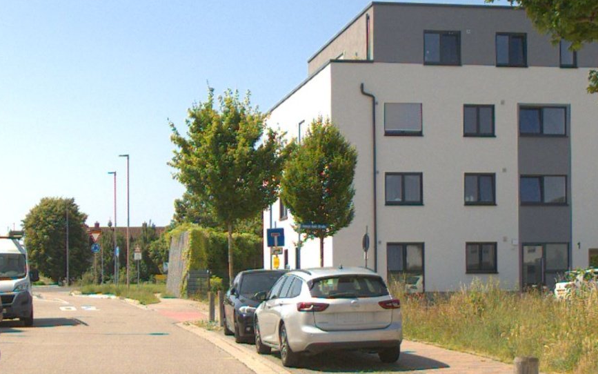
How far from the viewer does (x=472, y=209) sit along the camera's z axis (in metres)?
48.7

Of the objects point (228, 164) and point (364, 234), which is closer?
point (228, 164)

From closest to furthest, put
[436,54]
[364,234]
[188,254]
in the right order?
[364,234], [436,54], [188,254]

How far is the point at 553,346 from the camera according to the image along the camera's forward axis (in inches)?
659

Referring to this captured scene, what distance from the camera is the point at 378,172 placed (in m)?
47.9

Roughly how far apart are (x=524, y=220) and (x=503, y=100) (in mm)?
5061

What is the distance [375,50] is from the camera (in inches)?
1902

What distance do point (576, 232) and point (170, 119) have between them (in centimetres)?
2453

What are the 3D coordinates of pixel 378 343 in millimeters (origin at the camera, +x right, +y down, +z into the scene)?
(1187, 2236, 16679)

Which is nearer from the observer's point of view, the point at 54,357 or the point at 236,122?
the point at 54,357

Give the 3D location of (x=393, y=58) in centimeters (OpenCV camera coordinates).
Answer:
(402, -520, 4841)

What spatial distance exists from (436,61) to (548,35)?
41435 millimetres

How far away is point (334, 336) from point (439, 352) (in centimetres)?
311

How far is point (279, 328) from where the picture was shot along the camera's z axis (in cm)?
1803

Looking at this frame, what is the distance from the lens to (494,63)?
162ft

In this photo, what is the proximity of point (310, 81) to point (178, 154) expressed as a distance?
21808mm

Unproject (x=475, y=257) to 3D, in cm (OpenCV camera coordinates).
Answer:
(764, 294, 4881)

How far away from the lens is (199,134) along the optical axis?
3015cm

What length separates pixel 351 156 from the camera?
3840 cm

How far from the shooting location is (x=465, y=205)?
1915 inches

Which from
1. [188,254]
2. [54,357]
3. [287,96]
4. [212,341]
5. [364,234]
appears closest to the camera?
[54,357]

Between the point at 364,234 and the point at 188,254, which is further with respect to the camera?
the point at 188,254

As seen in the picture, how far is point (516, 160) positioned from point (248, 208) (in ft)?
71.0
